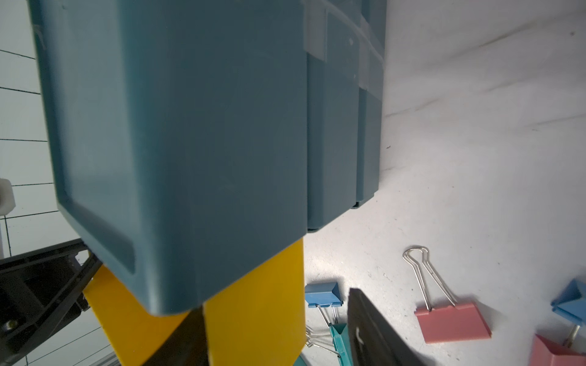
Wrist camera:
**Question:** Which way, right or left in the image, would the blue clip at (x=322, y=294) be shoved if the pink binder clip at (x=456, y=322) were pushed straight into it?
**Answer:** left

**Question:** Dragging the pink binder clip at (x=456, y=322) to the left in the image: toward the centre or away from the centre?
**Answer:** toward the centre

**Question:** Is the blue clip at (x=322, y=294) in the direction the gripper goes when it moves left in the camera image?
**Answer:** no

